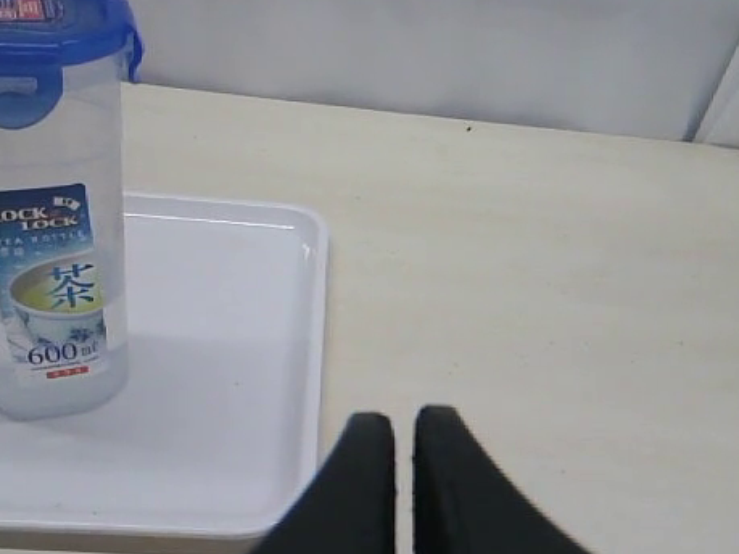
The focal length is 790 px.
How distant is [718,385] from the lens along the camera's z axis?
45.5cm

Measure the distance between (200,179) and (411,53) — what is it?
0.792ft

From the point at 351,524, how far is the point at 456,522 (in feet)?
0.035

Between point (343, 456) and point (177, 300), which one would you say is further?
point (177, 300)

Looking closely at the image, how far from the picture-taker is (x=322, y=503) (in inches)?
3.40

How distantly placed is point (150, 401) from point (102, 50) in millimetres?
180

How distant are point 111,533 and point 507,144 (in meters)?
0.488

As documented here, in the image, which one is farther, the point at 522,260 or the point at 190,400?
the point at 522,260

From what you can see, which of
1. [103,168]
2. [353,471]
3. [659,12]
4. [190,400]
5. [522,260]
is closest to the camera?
[353,471]

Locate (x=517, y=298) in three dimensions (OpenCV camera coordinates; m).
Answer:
(0.093, 0.014, 0.499)

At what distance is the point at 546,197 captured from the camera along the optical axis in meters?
0.621

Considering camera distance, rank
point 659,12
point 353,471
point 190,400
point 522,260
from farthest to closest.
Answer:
1. point 659,12
2. point 522,260
3. point 190,400
4. point 353,471

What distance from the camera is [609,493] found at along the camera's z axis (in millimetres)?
376

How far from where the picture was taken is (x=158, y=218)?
0.525 m

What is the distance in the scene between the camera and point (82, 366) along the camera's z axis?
0.363 m

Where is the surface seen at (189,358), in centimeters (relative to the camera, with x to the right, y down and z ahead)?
(-9.5, 4.3, 41.8)

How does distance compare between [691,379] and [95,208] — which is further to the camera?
[691,379]

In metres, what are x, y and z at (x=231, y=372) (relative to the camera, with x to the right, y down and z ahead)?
(-0.072, 0.050, 0.413)

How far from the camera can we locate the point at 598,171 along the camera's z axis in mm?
673

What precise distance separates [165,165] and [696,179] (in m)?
0.441

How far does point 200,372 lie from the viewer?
0.410 meters

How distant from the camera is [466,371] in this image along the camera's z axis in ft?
1.428

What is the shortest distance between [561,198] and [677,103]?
18.7 cm
